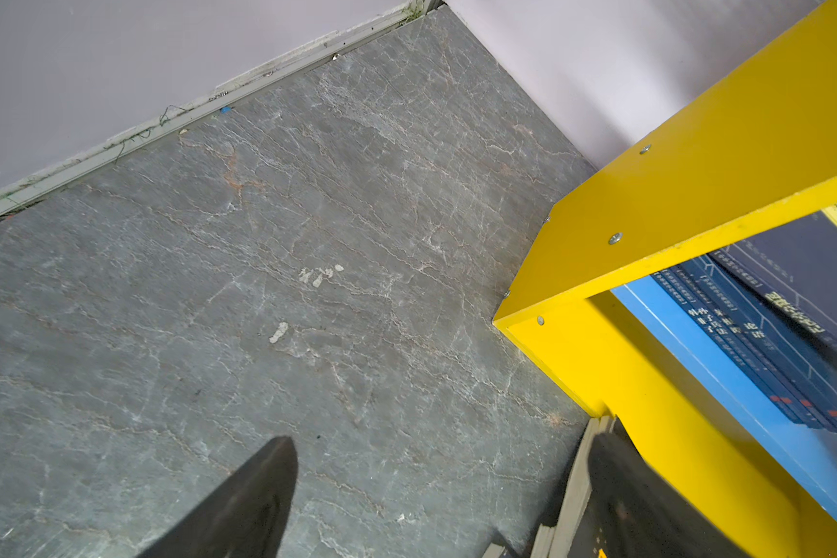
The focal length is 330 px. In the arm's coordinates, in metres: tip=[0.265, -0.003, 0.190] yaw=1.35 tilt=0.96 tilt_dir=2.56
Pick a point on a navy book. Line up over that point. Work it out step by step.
Navy book: pixel (824, 390)
Where the gripper would land: (323, 437)
Gap right in the image ≈ 0.291 m
Gap up in the image ≈ 0.024 m
Image right, in the arm's axes = (cos(yaw), sin(yaw)) = (cos(1.35), sin(1.35)) = (0.219, 0.976)
Image up, in the arm's axes = (-sin(yaw), cos(yaw)) = (-0.976, 0.219)
Move = gap right × image right + gap up × image up = 0.291 × (0.219, 0.976) + 0.024 × (-0.976, 0.219) = (0.040, 0.289) m
New position = tip + move = (0.265, -0.003) + (0.040, 0.289) = (0.305, 0.286) m
Distance to move = √(0.040² + 0.289²) = 0.292 m
Lined up already (within 0.02 m)? 0.292 ≥ 0.02, so no
